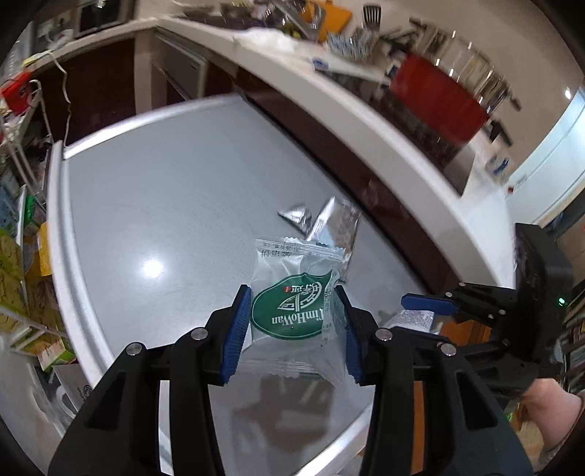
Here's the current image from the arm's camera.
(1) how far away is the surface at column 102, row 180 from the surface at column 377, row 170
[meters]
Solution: Around 0.361 m
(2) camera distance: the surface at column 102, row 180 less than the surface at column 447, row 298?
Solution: No
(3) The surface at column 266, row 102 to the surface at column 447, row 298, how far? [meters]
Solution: Around 0.406 m
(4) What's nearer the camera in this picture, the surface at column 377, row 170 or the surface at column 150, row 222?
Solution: The surface at column 150, row 222
